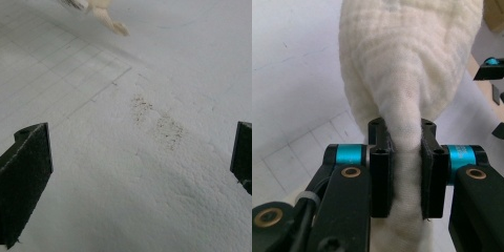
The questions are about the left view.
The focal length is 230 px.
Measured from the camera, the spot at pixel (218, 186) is 13.1 cm away.
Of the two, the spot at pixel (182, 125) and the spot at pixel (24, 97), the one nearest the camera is the spot at pixel (182, 125).
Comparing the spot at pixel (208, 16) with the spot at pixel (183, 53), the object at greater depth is the spot at pixel (208, 16).
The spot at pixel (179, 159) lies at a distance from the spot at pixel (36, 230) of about 9.2 cm.
